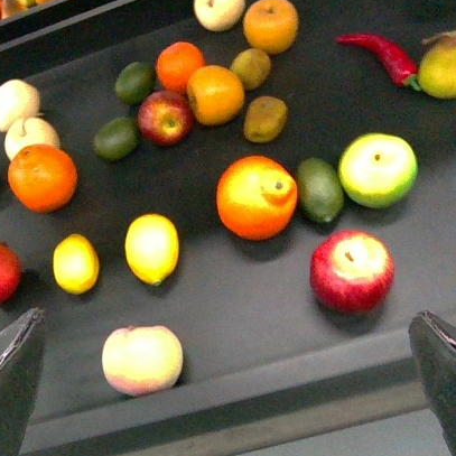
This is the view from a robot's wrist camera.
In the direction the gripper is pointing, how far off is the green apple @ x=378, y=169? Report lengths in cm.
38.1 cm
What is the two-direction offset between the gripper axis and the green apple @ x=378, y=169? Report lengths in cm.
right: 20.0 cm, down: 12.1 cm
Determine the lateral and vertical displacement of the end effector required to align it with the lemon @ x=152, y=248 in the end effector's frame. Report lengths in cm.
left: 5.0 cm, down: 21.4 cm
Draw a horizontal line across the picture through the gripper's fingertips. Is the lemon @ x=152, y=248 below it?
no
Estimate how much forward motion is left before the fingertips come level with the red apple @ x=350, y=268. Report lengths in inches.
10.9 in
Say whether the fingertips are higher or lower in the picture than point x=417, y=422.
higher
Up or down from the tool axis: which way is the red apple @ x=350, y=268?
down
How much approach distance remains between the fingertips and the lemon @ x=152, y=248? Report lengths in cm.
36.6 cm
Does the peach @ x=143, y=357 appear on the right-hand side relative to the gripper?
no
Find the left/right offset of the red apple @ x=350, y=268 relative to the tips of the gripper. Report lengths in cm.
right: 14.7 cm
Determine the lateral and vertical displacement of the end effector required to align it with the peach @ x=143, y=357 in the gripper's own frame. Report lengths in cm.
left: 5.2 cm, down: 26.0 cm
